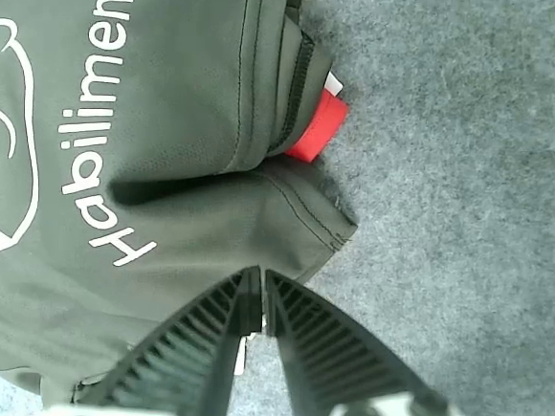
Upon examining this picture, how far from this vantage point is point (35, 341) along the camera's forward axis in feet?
0.787

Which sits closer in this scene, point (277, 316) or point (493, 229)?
point (277, 316)

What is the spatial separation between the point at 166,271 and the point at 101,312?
0.061 meters

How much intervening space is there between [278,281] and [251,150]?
0.071 metres

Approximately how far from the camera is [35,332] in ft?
0.776

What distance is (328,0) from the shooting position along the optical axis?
0.231 m

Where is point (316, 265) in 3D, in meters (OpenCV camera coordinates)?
(0.021, 0.031, 0.235)

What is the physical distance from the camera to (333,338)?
100 mm

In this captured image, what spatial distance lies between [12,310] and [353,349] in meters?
0.208

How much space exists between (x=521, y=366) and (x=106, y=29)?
0.895ft

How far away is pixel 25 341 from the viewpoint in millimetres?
241

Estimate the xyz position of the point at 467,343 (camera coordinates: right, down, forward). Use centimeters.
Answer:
(11.0, 7.9, 24.9)

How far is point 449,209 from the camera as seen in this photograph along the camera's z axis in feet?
0.784

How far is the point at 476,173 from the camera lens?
0.768 feet

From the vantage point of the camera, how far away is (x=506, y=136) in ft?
0.750

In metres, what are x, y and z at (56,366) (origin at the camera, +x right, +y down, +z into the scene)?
(-0.121, 0.087, 0.242)

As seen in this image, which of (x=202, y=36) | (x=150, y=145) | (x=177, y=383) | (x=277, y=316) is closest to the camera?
(x=177, y=383)

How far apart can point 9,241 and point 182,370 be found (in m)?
0.157

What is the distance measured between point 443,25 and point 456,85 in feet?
0.105

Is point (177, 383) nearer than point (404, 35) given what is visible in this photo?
Yes

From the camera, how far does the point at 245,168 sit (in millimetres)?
187

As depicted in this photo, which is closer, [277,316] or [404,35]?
[277,316]

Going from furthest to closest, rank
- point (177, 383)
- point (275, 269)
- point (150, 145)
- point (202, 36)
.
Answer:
1. point (275, 269)
2. point (202, 36)
3. point (150, 145)
4. point (177, 383)
